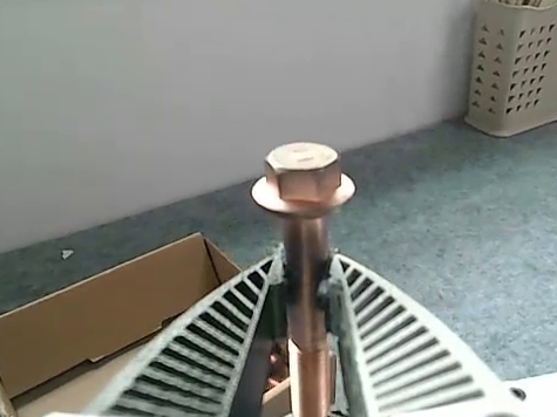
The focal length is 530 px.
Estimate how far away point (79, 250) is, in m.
0.47
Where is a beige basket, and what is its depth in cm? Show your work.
Position in the image: (529, 48)
Edge pixels: (523, 130), (536, 8)
Size in pixels = sqrt((536 - 523)^2 + (130 - 8)^2) = 123 px
Real size: about 15.2 cm
Distance = focal length * real size / size in pixels = 530 * 15.2 / 123 = 65.5 cm
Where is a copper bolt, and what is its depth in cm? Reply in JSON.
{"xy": [303, 186], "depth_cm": 10.6}
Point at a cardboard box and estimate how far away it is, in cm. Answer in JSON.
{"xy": [49, 353], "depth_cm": 33.5}
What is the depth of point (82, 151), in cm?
46.6
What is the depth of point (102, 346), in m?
0.35
